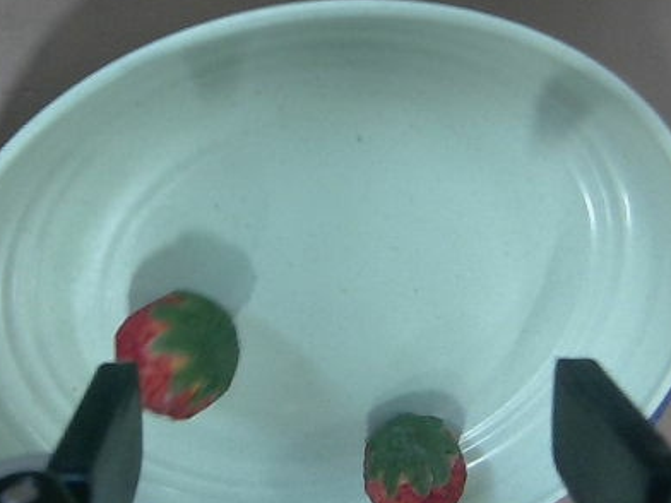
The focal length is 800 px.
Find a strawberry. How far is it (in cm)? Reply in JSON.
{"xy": [182, 337], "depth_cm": 19.9}
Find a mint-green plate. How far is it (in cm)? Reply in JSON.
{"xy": [430, 206], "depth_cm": 20.3}
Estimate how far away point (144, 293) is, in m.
0.209
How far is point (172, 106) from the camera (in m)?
0.170
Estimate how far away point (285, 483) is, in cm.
25.8
